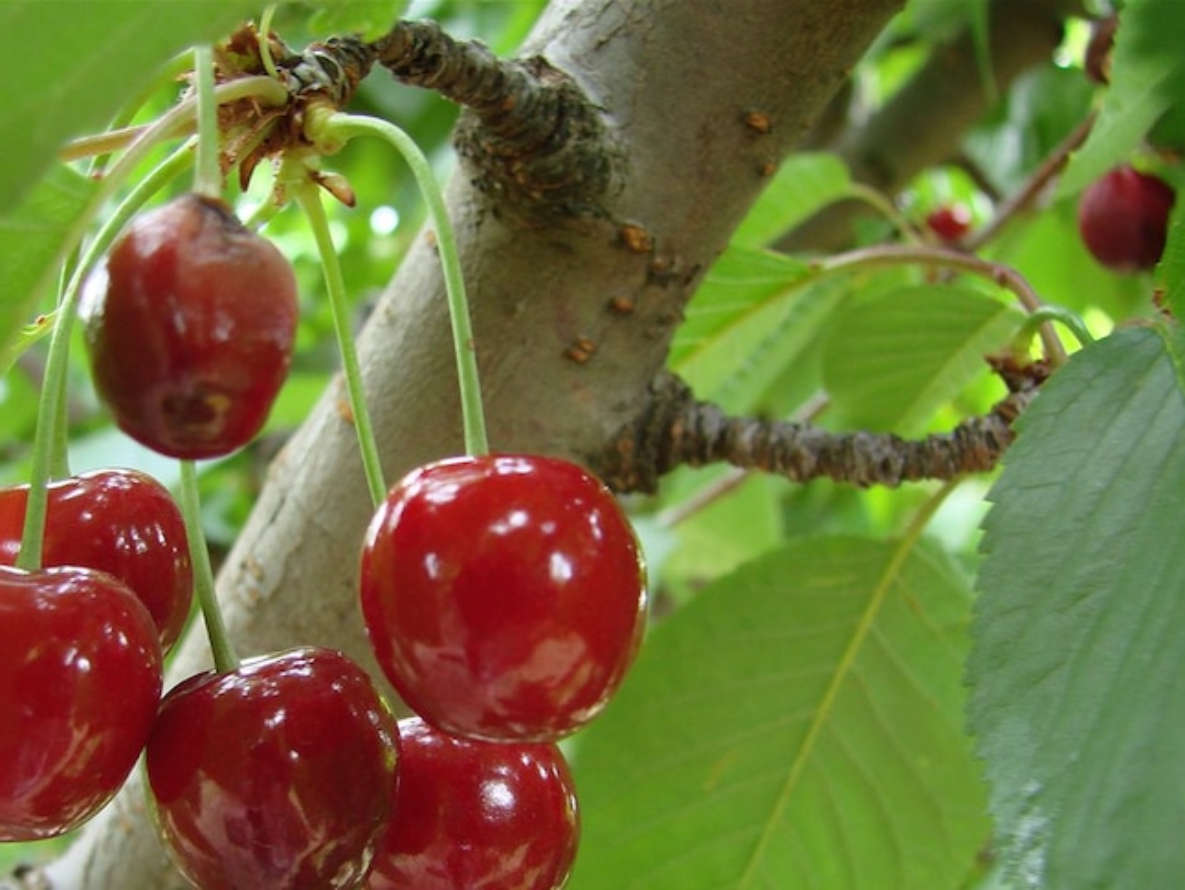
I'd like the distance from the camera to the green stem seen at (61, 351).
=> Approx. 0.177 m
Which of these two is further from the camera: the green leaf seen at (910, 353), the cherry seen at (13, 694)?
=> The green leaf
What is the depth value of the small branch seen at (811, 445)?
=> Approx. 0.249 m
I need to know which is nearer the camera, point (940, 578) or point (663, 300).
=> Point (663, 300)
How much farther into the scene does point (661, 83) lie than point (587, 580)?
=> Approx. 0.052 m
I need the actual distance from the small branch seen at (811, 445) to the green stem seen at (61, 351), not the on-screen one.
=> Approx. 0.104 m
